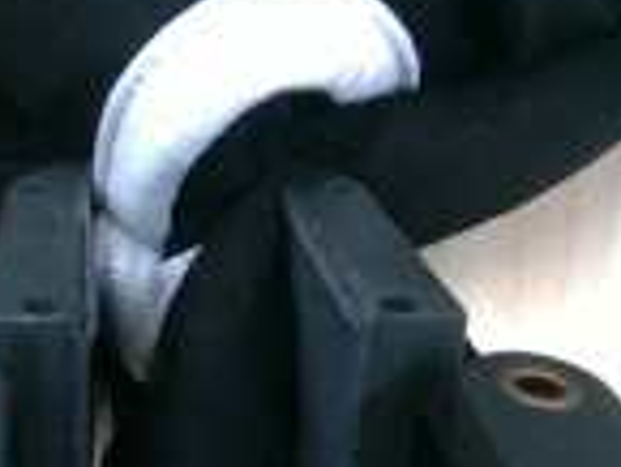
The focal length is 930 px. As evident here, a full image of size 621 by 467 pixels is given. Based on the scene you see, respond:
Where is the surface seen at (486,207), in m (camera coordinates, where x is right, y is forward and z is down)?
(0.021, 0.122, -0.003)

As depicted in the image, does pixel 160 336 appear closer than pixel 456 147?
Yes

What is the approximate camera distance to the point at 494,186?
0.12m

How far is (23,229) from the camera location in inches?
3.39

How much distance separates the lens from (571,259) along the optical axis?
0.15 meters

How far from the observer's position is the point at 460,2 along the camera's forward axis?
0.411ft

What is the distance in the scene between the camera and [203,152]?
9.7cm

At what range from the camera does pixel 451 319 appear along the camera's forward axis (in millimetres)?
77

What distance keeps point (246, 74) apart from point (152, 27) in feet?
0.05

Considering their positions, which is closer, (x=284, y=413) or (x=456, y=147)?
(x=284, y=413)

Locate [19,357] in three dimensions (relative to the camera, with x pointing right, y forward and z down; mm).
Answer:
(-23, 72, 10)

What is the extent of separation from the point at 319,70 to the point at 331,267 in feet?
0.09

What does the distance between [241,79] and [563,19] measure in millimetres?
54

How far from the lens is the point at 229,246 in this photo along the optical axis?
0.09 m

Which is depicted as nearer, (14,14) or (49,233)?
(49,233)

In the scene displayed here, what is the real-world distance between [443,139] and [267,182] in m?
0.03

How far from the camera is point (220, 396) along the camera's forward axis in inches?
3.60

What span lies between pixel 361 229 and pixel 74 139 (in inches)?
1.56

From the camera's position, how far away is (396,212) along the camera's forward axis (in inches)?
4.45

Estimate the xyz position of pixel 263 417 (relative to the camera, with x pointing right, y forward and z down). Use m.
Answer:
(-0.005, 0.092, 0.018)
